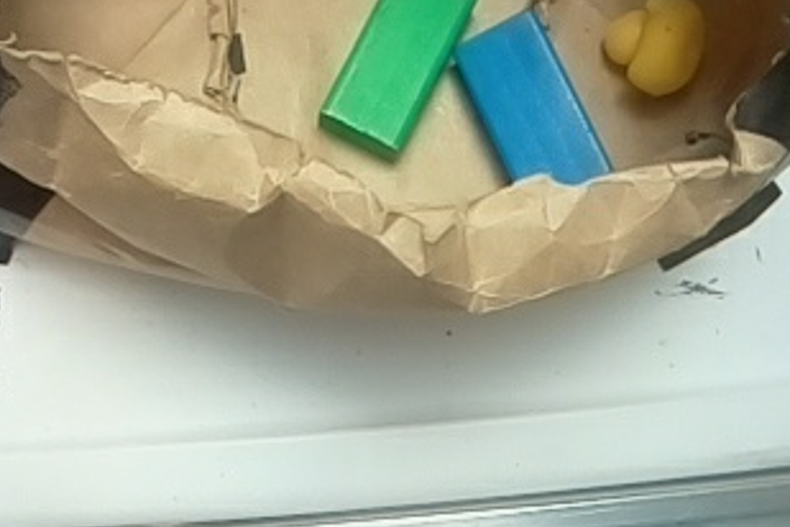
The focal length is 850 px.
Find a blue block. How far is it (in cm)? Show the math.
Location: (530, 98)
Edge pixels: (486, 130), (571, 89)
Apparent size = √((571 - 486)² + (130 - 89)²) = 94 px
Physical size ≈ 3.0 cm
Depth = focal length × physical size / apparent size = 850 × 3.0 / 94 = 27.1 cm
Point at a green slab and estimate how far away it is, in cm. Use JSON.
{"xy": [397, 57], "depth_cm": 27.9}
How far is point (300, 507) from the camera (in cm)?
28.3
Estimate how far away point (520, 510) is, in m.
0.281
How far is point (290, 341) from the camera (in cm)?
28.6
